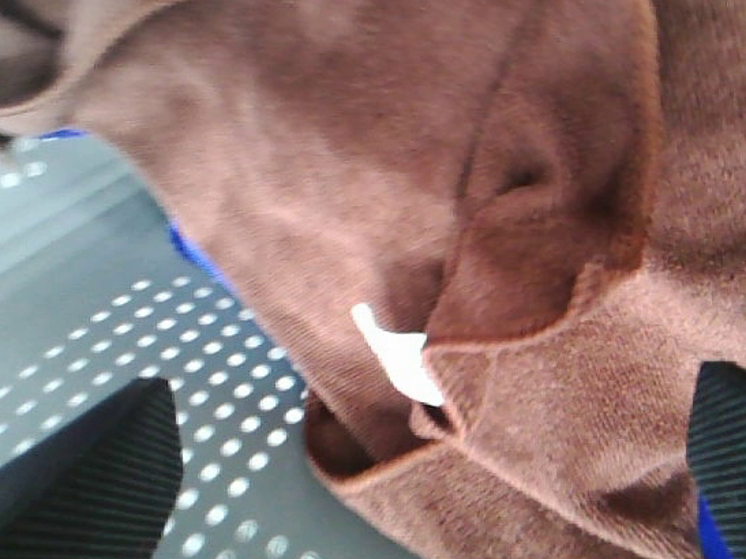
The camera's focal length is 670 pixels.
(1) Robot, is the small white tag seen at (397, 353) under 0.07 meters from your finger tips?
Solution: yes
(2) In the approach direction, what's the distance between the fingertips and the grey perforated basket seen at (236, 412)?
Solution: Looks like 9.1 centimeters.
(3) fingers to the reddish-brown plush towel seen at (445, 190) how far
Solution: 6.3 centimeters away.
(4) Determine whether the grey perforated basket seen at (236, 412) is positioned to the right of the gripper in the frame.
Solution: no
